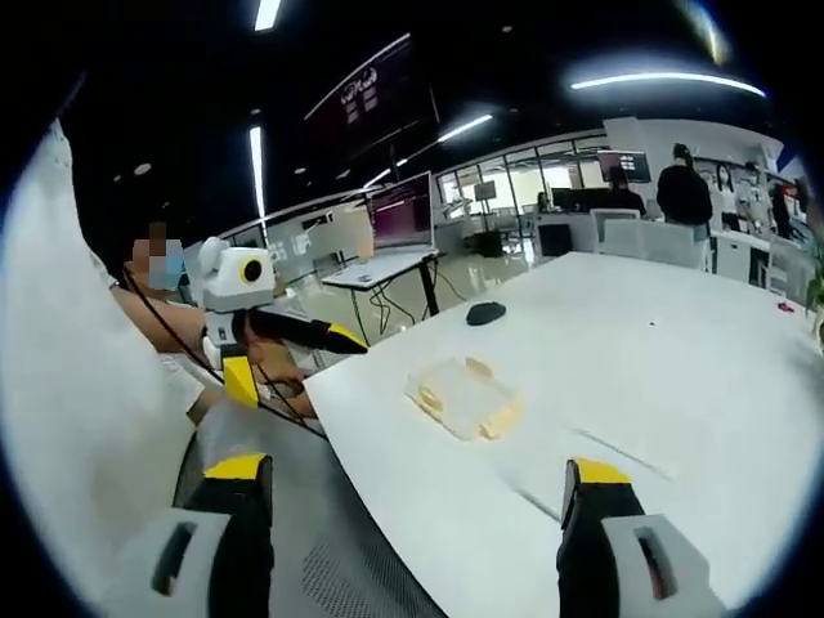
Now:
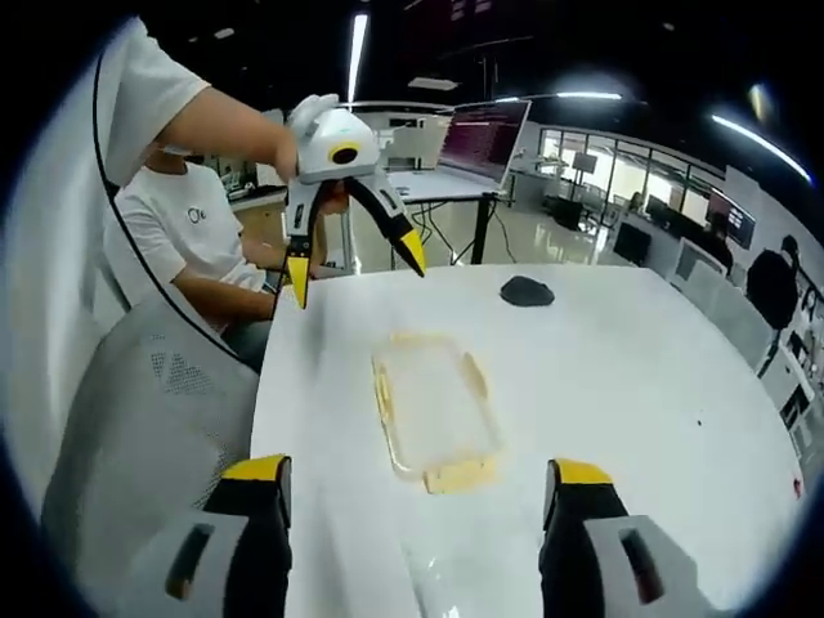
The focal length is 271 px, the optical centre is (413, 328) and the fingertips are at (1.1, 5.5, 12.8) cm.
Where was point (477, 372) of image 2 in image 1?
[479, 365]
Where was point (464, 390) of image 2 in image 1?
[476, 380]
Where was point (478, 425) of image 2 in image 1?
[495, 391]
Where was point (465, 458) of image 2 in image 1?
[497, 408]
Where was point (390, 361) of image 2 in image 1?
[423, 382]
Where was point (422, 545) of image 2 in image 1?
[505, 466]
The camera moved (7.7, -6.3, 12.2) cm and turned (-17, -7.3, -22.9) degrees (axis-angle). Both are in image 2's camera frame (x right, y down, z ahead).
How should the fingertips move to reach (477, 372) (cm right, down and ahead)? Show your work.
Same point in image 1: (479, 365)
Lens distortion: small
Corrected for the turn = (479, 365) rotated by (17, 7.3, 22.9) degrees = (511, 317)
Parallax in y = 317 − 372 = -55 px
Pixels from centre = 317 − 328 = -11 px
Depth = (focal length × move down − pixels from centre × move ahead) ÷ parallax = (271 × (-6.3) − (-11) × 12.2) ÷ (-55) = (-1707.3 − (-134.2)) ÷ (-55) = -1573.1 ÷ (-55) = 28.6 cm
Right of the camera ≈ 6.9 cm
Down from the camera ≈ 4.8 cm
Offset = (right, down, depth) − fingertips = (6.9, 4.8, 28.6) − (1.1, 5.5, 12.8) = (5.8, -0.7, 15.8) cm
Between the fingers? no
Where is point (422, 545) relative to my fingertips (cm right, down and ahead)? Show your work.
Same point in image 1: (505, 466)
Lens distortion: too large to triangulate
Depth by eye ≈ 16.6 cm
Right of the camera ≈ 0.8 cm
Down from the camera ≈ 17.3 cm
Offset = (right, down, depth) − fingertips = (0.8, 17.3, 16.6) − (1.1, 5.5, 12.8) = (-0.3, 11.8, 3.8) cm
Between the fingers? no
